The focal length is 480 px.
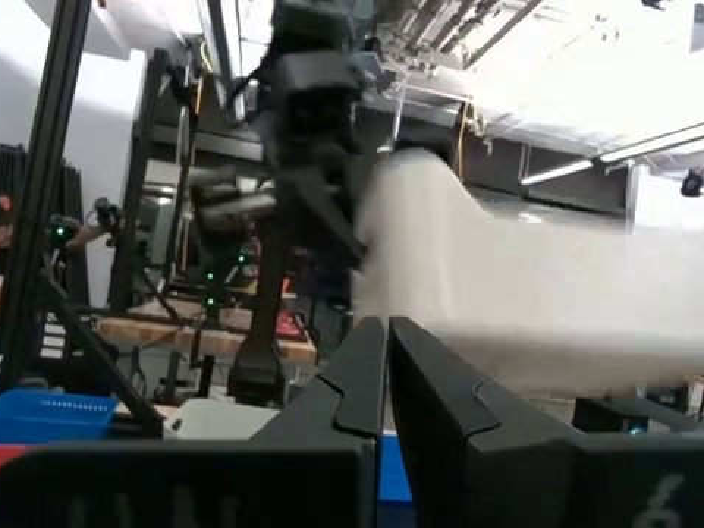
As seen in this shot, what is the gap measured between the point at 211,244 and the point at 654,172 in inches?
210.50

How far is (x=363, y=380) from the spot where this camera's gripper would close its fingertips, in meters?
0.04

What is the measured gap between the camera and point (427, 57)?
380.8 centimetres

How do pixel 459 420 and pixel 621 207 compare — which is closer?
pixel 459 420

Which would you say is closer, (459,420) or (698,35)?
(459,420)

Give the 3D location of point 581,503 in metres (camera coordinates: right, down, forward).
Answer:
(0.018, 0.018, 0.036)

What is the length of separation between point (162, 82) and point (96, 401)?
3.46 metres

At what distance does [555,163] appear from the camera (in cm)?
479.7

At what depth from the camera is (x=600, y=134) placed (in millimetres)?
4240

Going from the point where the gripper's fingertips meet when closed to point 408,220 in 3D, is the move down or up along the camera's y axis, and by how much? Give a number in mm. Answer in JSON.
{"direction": "up", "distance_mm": 38}

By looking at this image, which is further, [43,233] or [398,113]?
[398,113]

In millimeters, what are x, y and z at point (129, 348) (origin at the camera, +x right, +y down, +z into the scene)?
(-799, 303, 1713)

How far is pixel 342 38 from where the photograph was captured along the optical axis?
33.9cm

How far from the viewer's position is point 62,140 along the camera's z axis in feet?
2.46

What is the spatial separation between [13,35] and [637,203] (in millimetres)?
5527

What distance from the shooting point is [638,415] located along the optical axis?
317.9cm

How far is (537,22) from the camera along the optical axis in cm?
322.0

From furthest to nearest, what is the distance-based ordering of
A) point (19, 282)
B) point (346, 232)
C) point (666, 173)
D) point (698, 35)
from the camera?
point (666, 173), point (698, 35), point (19, 282), point (346, 232)

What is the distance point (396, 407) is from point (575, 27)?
12.358 ft

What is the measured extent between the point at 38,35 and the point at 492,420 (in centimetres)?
480.6

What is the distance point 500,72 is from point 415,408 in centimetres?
424.1

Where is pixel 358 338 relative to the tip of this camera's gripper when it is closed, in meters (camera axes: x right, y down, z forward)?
(-0.009, -0.004, -0.016)

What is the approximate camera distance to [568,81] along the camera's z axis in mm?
3672

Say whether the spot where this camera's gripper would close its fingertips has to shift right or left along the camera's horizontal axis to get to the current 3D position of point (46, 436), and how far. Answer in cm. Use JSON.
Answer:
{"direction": "left", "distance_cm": 39.9}

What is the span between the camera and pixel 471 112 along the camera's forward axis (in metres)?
4.46

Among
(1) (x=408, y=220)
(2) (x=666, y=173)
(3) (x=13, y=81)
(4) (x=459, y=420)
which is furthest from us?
(2) (x=666, y=173)

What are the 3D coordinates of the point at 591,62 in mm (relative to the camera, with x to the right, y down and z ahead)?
(1720, -1447, 3412)
